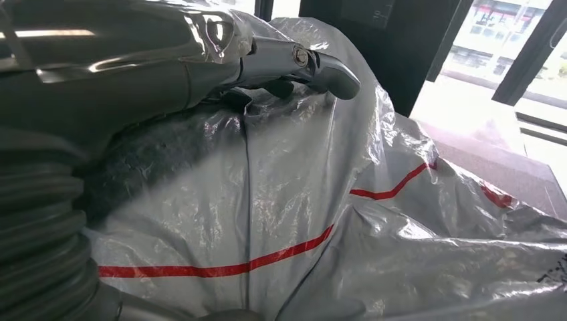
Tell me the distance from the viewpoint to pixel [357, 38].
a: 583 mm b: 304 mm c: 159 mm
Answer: b
